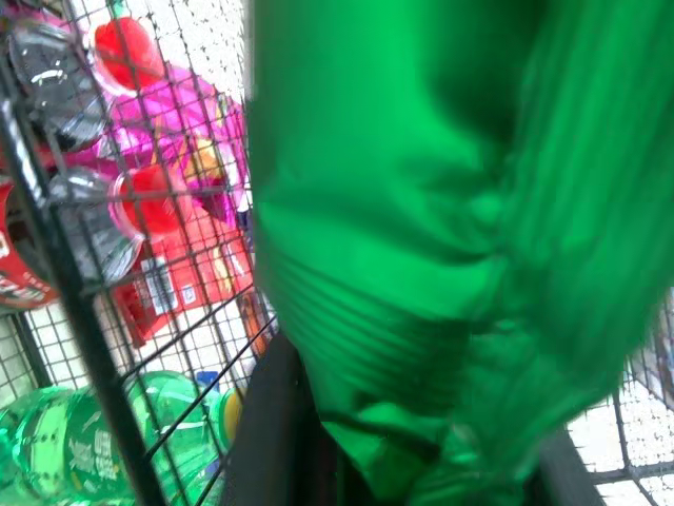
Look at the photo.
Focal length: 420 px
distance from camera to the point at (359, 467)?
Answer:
That's 6.2 cm.
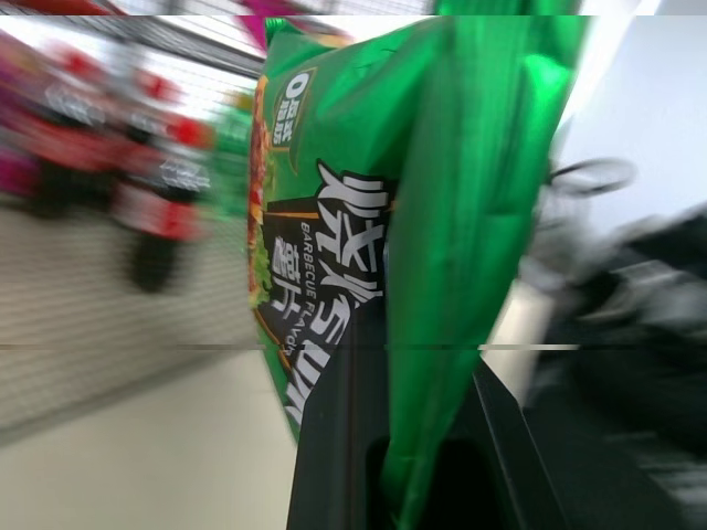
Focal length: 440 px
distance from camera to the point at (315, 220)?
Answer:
That's 9.9 cm.
